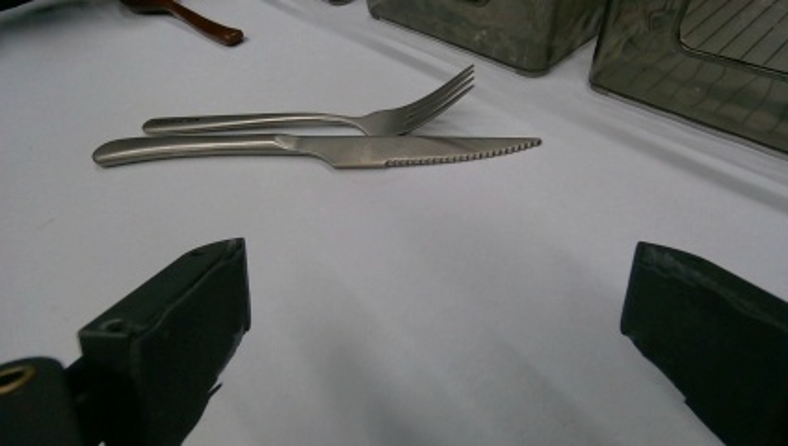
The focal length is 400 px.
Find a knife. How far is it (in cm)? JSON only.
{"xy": [348, 153], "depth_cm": 19.3}
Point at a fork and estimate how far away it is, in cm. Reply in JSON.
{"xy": [387, 123], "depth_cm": 20.4}
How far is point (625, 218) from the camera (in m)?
0.153
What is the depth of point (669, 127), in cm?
18.1
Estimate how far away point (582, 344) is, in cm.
12.5
